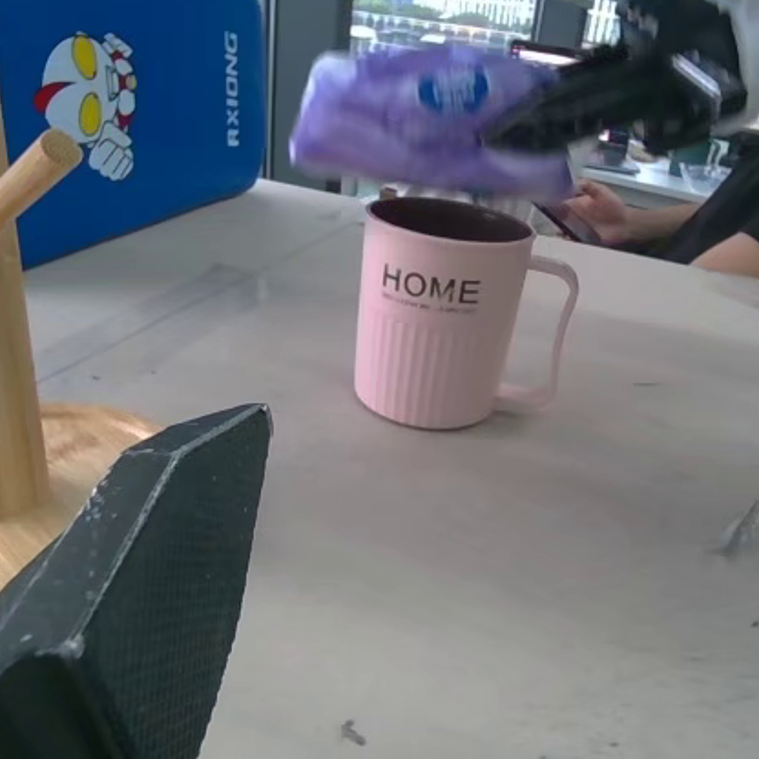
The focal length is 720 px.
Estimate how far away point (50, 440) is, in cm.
28.2
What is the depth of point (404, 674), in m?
0.218
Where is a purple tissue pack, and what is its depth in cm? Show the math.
Position in the image: (404, 115)
Edges: (429, 184), (444, 46)
Size in the image = sqrt((444 - 429)^2 + (184 - 46)^2) = 139 px
Real size ≈ 5.6 cm
Depth = focal length * real size / size in the image = 720 * 5.6 / 139 = 29.0 cm
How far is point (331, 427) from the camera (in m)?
0.342
